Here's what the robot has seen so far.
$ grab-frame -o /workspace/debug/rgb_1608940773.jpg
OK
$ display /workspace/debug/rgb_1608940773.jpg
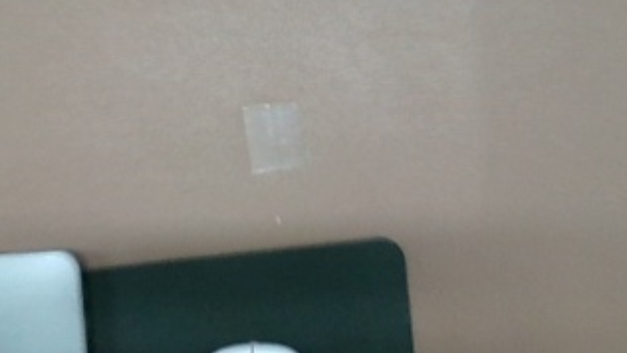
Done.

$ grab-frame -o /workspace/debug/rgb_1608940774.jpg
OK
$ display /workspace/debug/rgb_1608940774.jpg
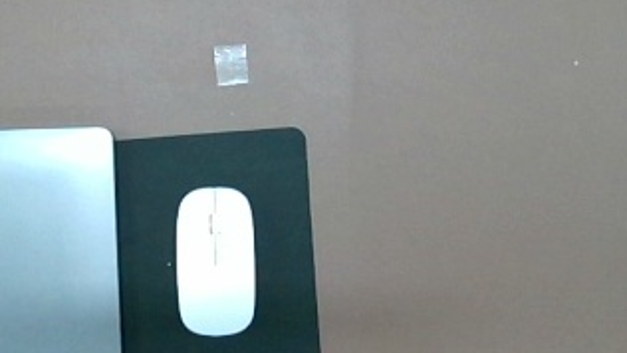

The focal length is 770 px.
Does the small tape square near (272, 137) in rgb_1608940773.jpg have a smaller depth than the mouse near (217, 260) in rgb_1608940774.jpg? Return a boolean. true
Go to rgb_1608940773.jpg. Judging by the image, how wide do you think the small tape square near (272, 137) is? around 0.025 meters
